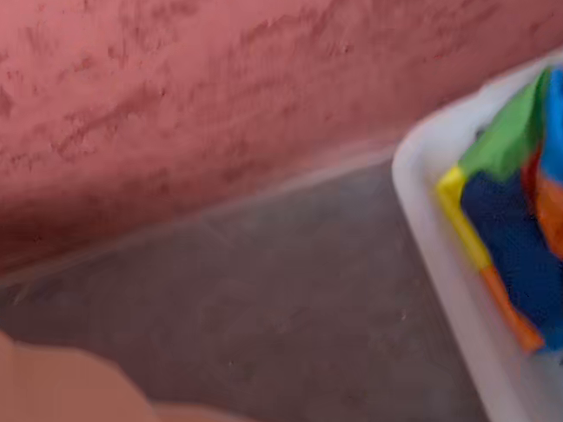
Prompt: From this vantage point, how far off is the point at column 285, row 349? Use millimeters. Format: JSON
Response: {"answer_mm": 454}

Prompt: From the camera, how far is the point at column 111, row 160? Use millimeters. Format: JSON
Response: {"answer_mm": 546}

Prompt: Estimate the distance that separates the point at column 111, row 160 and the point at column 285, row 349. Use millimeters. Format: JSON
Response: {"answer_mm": 238}

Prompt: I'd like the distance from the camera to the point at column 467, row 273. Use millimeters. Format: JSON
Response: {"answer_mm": 335}

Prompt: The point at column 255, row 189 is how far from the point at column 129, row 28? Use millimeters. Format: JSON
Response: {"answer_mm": 191}

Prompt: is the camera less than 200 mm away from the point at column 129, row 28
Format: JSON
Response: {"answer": false}

